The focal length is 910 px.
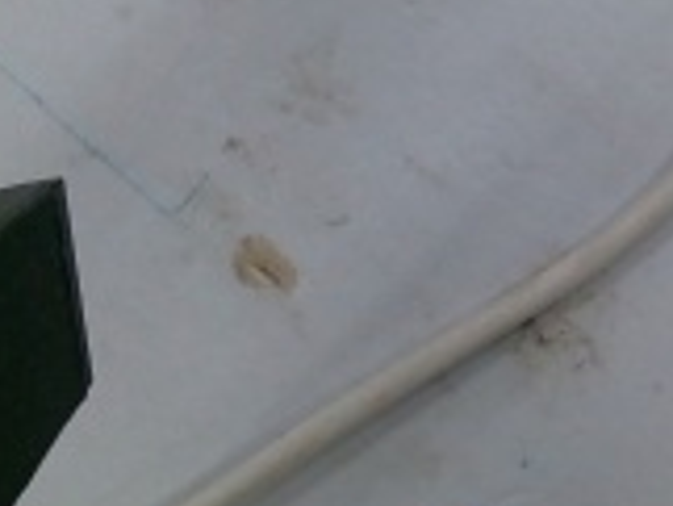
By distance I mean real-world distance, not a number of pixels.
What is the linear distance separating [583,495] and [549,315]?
0.041 metres

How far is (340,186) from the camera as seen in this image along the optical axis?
208 millimetres

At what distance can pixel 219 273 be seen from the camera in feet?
0.700

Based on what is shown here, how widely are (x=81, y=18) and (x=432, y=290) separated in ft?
0.339

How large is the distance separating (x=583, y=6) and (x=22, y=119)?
13.2cm

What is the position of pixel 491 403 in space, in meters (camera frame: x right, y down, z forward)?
(0.035, 0.034, 0.204)

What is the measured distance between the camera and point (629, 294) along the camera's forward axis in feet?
0.648

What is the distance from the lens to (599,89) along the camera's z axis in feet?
0.645

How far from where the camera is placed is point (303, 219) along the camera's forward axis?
20.9 cm

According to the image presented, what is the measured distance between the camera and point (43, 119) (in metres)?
0.219

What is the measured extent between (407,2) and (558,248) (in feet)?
0.215

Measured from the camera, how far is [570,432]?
0.201 metres

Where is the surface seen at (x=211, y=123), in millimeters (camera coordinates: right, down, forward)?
(-28, -30, 212)

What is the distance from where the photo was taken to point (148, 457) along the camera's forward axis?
21.8cm

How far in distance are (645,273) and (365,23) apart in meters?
0.085

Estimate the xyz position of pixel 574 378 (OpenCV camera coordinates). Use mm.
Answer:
(54, 28, 200)

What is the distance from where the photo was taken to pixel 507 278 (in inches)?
7.95

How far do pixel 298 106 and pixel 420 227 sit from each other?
0.129ft
